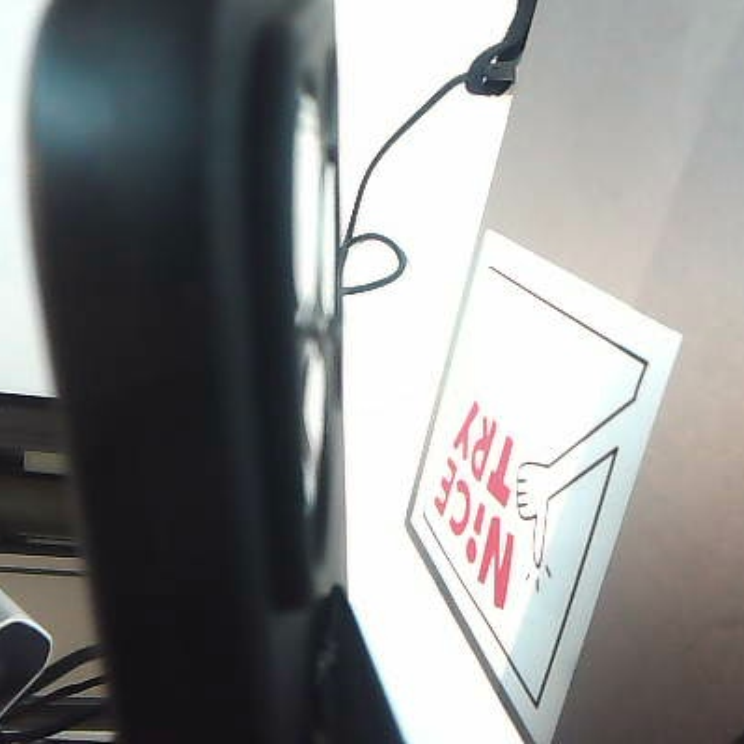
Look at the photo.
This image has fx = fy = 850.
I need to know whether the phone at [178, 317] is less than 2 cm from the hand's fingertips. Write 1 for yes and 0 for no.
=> 0
